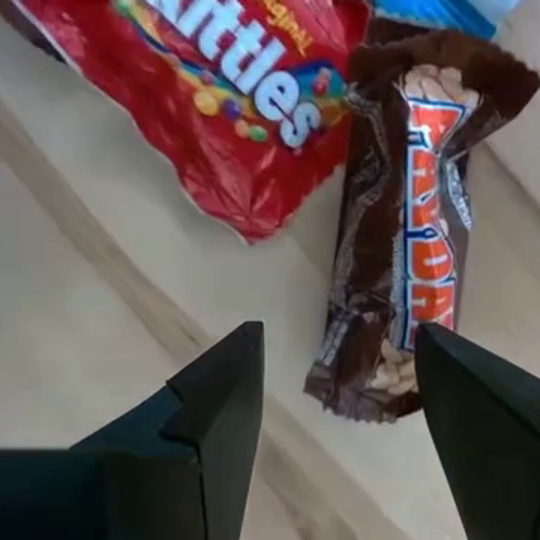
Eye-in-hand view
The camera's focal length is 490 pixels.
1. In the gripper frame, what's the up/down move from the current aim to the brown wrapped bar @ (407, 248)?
Up by 2.2 centimeters.
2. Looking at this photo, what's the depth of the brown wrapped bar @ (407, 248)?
10.6 centimeters.
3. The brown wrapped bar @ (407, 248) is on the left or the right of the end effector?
Right.
